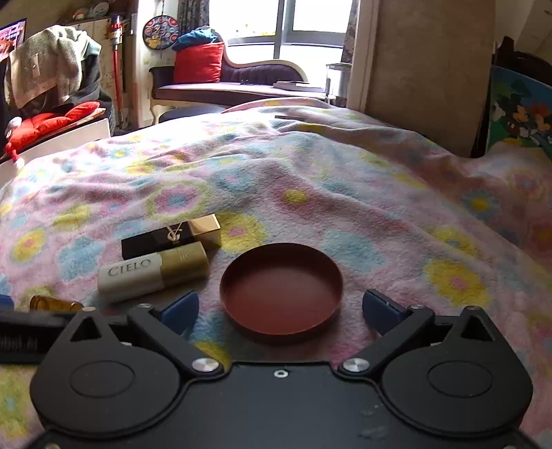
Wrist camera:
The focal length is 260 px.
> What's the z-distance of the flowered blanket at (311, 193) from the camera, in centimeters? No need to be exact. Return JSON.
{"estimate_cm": 25}
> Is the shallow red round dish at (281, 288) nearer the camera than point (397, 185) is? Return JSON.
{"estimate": true}
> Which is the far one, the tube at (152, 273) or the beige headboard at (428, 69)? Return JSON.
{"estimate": "beige headboard"}
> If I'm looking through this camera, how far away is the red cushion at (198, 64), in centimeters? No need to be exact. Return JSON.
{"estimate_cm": 165}
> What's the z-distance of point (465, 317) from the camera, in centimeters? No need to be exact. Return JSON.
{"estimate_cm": 7}
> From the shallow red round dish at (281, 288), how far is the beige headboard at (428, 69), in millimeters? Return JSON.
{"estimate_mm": 696}
